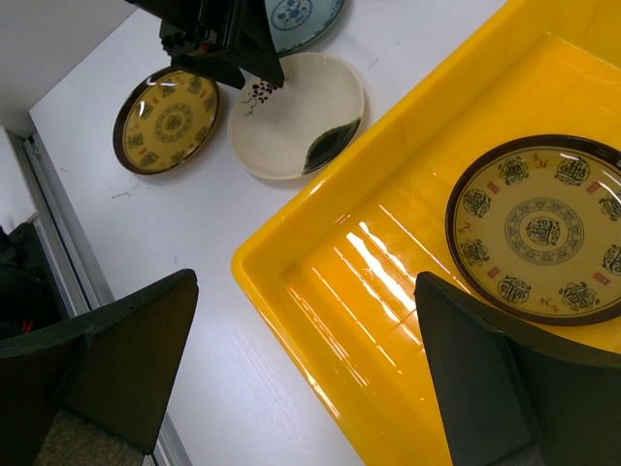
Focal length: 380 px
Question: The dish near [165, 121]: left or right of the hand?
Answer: Left

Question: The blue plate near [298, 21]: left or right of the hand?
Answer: Left

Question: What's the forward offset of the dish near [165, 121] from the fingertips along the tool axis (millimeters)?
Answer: Around 320 millimeters

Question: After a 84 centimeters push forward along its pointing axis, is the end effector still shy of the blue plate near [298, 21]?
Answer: No

